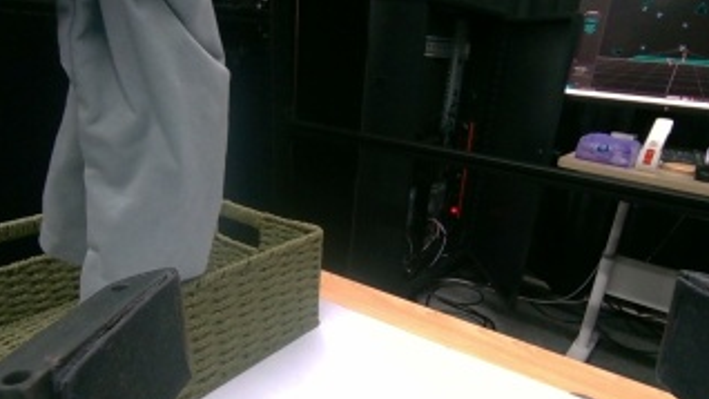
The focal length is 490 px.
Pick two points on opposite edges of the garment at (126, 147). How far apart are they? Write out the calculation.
Physical size ≈ 11.3 cm
Opposite edges: (57, 142), (224, 155)
Apparent size = sqrt((224 - 57)^2 + (155 - 142)^2) = 168 px
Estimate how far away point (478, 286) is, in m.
2.327
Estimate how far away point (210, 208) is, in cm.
32.9
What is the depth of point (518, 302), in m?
2.186
